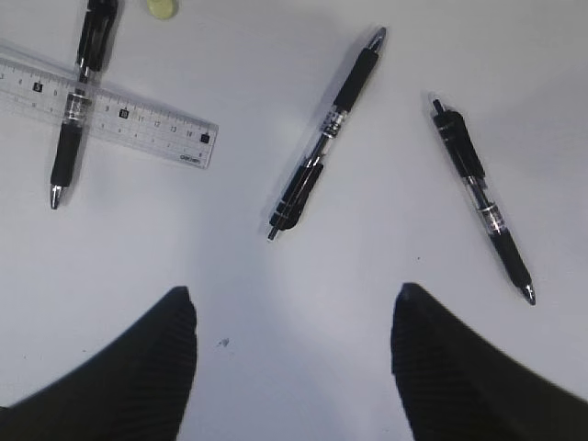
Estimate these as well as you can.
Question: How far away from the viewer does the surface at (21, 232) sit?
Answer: 29.3cm

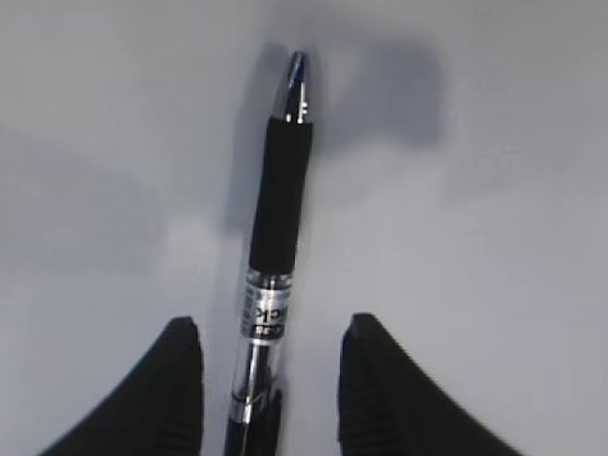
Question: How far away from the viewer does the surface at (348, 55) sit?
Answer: 14.9cm

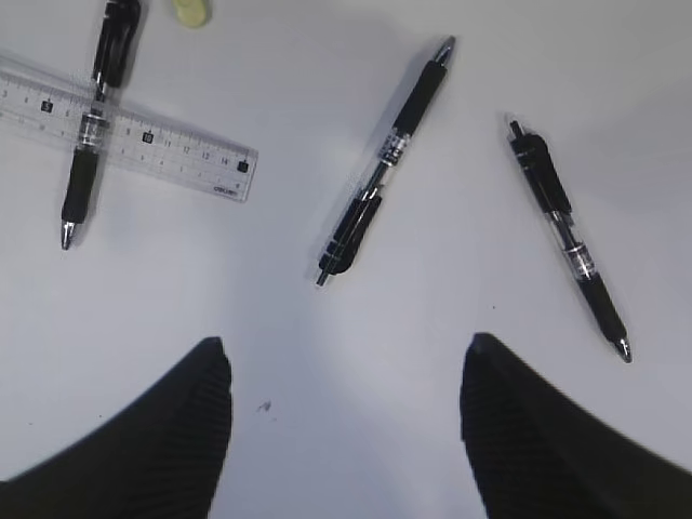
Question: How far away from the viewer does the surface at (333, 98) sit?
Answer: 28.3cm

